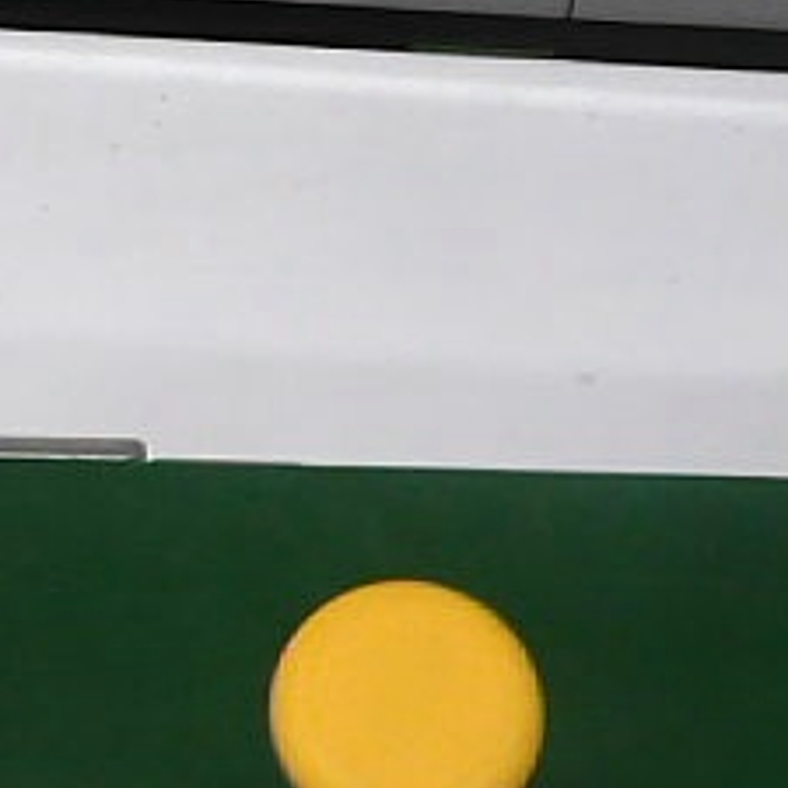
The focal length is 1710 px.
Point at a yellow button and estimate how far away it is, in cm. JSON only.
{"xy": [404, 698], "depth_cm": 25.6}
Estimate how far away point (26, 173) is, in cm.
48.2
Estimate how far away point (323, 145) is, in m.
0.50
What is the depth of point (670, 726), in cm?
32.0
